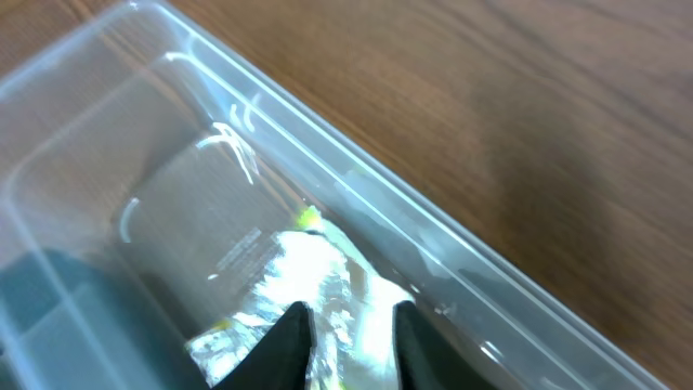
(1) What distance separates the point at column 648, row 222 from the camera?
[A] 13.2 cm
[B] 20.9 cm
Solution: B
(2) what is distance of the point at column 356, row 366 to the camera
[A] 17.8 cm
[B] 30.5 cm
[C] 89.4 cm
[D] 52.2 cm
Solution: A
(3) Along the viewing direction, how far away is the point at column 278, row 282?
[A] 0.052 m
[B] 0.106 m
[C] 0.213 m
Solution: C
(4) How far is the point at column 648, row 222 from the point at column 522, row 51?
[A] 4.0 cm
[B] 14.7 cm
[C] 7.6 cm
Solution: B
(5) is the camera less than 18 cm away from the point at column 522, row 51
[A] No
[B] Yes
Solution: A
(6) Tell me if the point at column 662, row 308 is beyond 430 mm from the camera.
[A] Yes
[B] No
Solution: B
